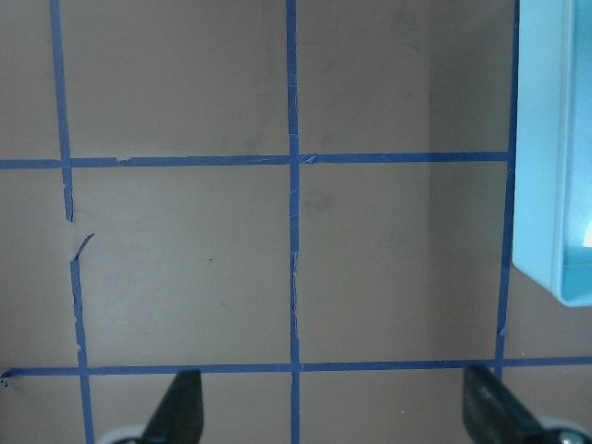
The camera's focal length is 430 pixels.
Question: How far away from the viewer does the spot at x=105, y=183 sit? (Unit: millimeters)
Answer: 468mm

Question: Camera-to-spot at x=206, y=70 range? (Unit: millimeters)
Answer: 451mm

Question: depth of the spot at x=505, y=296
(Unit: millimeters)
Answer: 492mm

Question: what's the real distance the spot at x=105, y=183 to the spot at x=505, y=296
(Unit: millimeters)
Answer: 465mm

